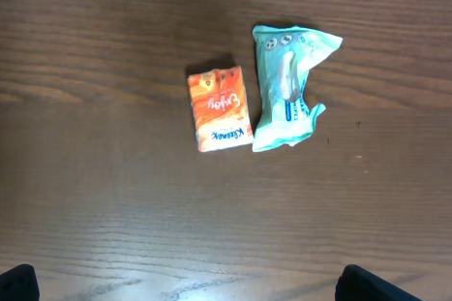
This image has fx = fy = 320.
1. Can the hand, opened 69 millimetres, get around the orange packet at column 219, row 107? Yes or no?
Yes.
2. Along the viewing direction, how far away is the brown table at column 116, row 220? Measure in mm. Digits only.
323
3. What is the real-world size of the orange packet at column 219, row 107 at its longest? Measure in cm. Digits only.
7.5
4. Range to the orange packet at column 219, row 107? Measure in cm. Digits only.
29.1
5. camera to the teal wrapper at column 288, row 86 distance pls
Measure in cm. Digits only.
28.6
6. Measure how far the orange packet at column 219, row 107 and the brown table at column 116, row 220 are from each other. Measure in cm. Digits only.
15.2
